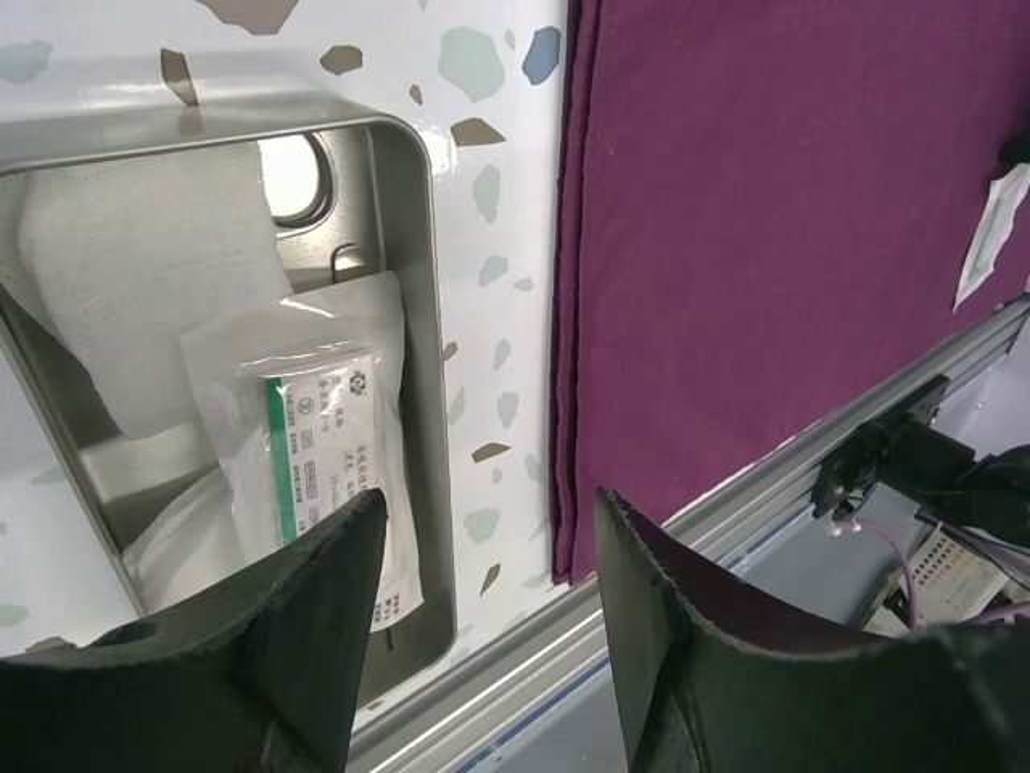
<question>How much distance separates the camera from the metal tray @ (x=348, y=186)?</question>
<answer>roughly 6.4 inches</answer>
